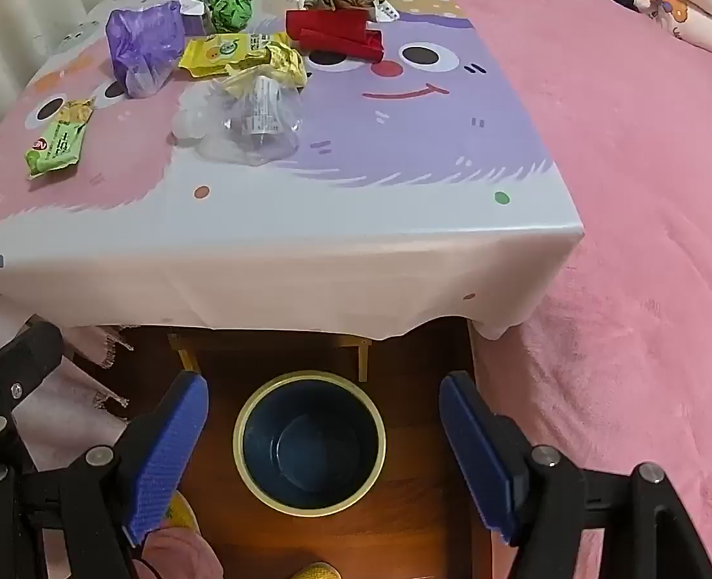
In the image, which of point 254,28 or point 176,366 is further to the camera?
point 176,366

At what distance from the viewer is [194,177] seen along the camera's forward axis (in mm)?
284

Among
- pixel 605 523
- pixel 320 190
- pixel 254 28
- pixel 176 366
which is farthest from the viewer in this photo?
pixel 176 366

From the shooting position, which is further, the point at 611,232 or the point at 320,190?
the point at 611,232

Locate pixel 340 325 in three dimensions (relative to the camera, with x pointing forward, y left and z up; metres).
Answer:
(0.332, 0.012, -0.030)

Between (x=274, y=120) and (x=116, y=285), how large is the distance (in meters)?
0.19

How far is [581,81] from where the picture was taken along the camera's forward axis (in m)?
0.61

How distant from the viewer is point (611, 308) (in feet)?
1.31

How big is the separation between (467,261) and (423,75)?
7.70 inches

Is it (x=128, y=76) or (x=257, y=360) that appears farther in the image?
(x=257, y=360)

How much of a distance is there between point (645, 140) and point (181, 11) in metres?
0.77

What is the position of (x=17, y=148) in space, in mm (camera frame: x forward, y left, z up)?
(327, 405, 166)

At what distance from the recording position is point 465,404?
111 millimetres

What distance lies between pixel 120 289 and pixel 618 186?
2.078 ft

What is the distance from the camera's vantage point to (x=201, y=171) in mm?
286

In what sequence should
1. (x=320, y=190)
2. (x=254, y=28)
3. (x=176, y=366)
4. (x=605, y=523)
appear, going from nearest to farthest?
(x=605, y=523) → (x=320, y=190) → (x=254, y=28) → (x=176, y=366)

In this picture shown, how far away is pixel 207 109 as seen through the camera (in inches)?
12.67

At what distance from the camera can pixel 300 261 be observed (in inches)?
10.27

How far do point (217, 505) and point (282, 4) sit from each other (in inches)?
37.70

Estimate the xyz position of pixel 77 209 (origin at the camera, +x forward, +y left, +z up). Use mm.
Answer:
(275, 236, 66)

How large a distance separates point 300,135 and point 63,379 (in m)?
0.68

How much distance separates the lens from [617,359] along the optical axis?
0.38m

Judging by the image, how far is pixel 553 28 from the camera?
0.72 meters
